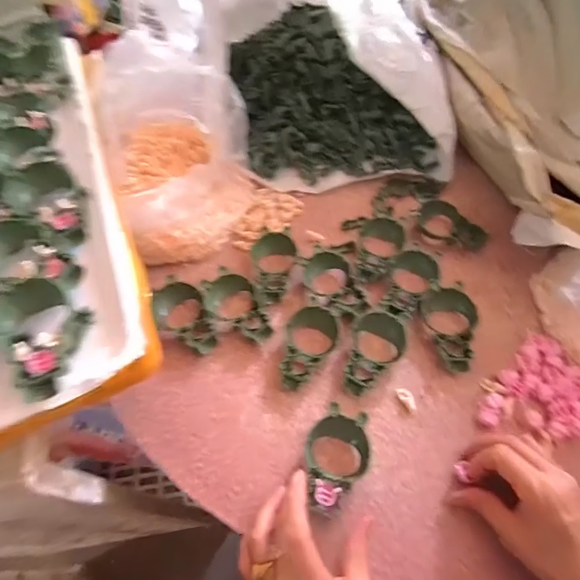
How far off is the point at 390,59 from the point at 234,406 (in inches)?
18.80

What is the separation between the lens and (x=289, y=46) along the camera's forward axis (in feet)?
2.085

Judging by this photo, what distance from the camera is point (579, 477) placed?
0.388m

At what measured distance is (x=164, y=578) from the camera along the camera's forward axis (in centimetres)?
96.3

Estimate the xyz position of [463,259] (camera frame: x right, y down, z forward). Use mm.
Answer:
(225, -41, 522)

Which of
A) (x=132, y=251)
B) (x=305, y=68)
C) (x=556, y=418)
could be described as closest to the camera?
(x=132, y=251)

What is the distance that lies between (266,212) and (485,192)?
0.311m

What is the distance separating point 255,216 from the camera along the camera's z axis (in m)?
0.555

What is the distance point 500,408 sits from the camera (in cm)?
42.0

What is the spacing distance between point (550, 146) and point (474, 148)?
95mm

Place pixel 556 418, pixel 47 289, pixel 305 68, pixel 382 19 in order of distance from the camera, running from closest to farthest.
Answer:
1. pixel 47 289
2. pixel 556 418
3. pixel 382 19
4. pixel 305 68

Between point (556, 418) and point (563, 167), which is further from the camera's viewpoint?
point (563, 167)

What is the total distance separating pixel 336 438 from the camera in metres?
0.407

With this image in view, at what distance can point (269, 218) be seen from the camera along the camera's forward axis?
55.9 cm

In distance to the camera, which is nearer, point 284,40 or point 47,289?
point 47,289

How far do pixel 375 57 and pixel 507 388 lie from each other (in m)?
0.435

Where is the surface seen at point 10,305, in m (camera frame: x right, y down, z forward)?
(-0.220, 0.012, 0.320)

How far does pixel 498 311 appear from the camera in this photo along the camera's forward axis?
1.615 feet

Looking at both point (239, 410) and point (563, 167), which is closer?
point (239, 410)

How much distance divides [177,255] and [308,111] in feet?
1.062

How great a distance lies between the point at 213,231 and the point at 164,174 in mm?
128

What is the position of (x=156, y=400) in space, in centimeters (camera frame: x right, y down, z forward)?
(-13.9, 11.3, 43.0)

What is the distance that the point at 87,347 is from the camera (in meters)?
0.319
